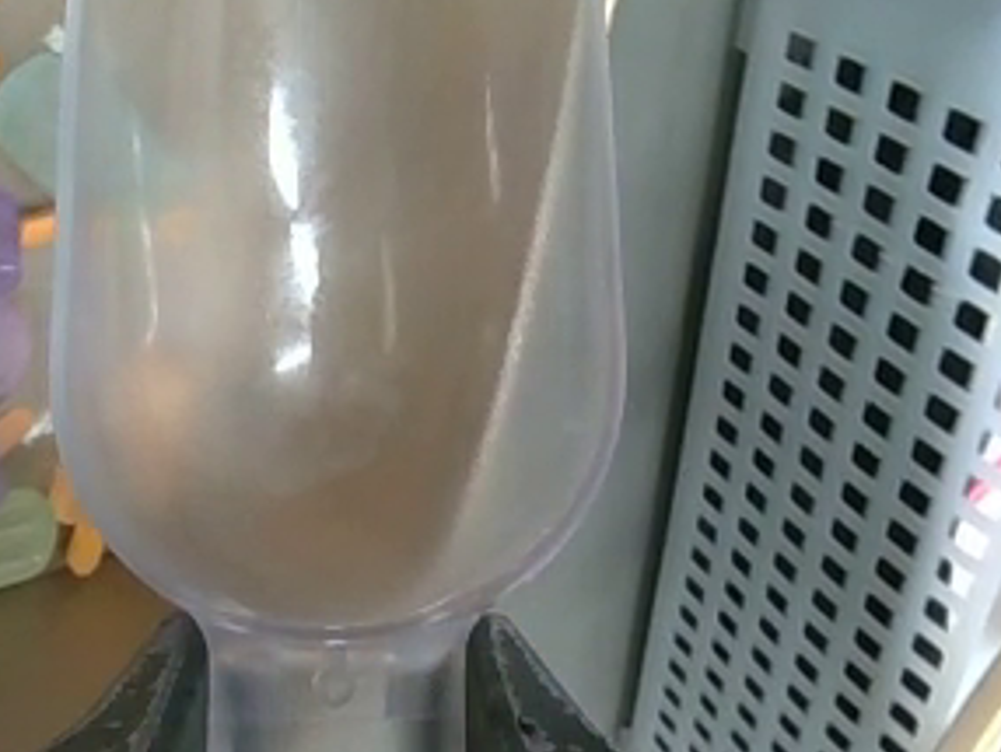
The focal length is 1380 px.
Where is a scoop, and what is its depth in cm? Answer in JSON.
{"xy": [337, 285], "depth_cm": 13.9}
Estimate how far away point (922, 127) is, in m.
0.249
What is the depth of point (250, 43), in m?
0.139
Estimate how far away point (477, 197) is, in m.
0.141
